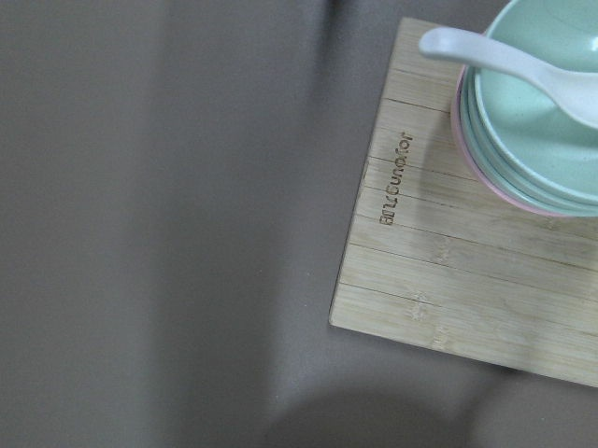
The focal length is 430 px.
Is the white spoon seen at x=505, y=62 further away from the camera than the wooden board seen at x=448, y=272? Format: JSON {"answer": false}
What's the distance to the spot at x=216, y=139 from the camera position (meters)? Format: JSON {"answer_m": 0.339}
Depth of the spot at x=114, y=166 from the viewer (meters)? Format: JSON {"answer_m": 0.342}
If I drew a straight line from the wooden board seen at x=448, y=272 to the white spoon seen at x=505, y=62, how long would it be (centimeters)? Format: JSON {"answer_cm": 16.0}
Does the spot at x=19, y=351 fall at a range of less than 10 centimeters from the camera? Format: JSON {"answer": false}
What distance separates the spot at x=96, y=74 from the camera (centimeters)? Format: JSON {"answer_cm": 34.2}
